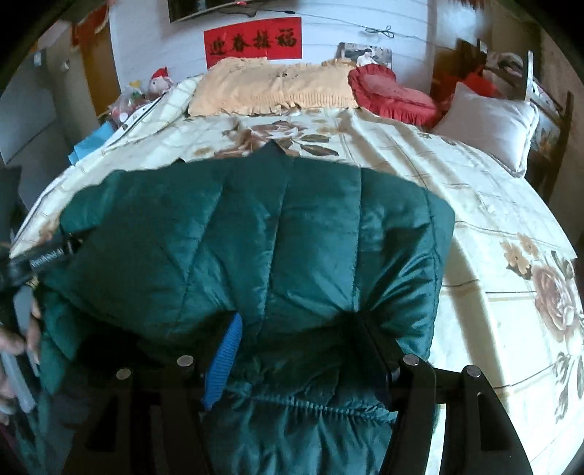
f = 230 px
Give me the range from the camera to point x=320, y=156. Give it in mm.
308mm
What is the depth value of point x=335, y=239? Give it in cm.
12.3cm
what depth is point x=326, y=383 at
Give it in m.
0.102m
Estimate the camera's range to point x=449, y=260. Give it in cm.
17.8cm
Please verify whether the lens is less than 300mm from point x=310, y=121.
No
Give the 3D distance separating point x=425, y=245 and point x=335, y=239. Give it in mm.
56mm
